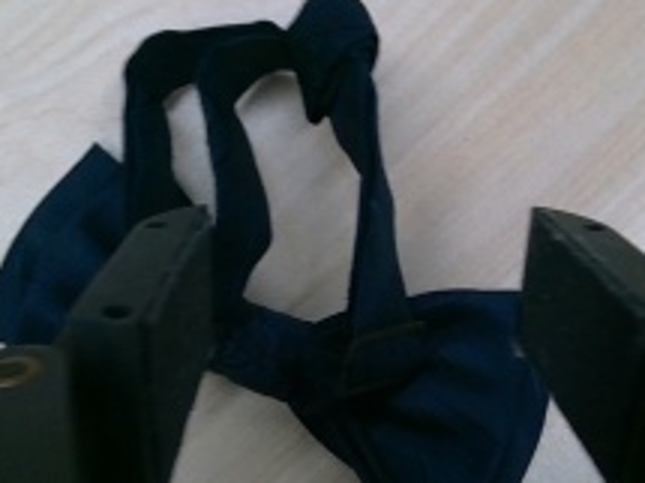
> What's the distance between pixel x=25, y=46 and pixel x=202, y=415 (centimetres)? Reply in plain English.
The actual distance between pixel x=25, y=46 and pixel x=202, y=415 is close to 9 centimetres.
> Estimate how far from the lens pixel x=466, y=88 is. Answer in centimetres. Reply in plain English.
The camera's distance to pixel x=466, y=88 comes out to 15 centimetres.
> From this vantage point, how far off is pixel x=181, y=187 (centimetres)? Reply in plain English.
Seen from the camera, pixel x=181, y=187 lies at a depth of 14 centimetres.
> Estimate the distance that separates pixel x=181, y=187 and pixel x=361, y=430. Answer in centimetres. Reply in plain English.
The distance from pixel x=181, y=187 to pixel x=361, y=430 is 6 centimetres.
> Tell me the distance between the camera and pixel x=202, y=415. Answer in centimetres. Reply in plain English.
The depth of pixel x=202, y=415 is 14 centimetres.
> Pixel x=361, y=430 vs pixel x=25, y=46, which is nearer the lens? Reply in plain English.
Of pixel x=361, y=430 and pixel x=25, y=46, the one in front from the camera's view is pixel x=361, y=430.
